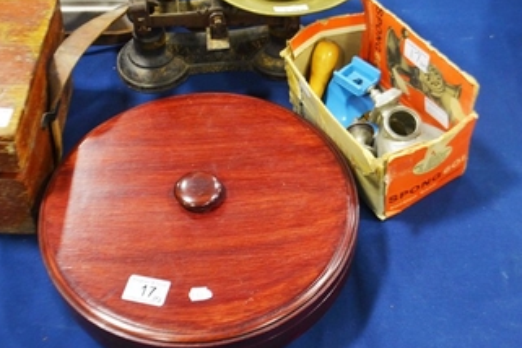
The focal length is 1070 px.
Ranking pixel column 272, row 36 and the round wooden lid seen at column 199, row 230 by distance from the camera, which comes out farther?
pixel column 272, row 36
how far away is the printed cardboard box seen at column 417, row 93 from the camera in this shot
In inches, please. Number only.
49.1
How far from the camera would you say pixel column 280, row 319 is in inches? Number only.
40.7
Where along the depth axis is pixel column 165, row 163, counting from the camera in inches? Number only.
45.0
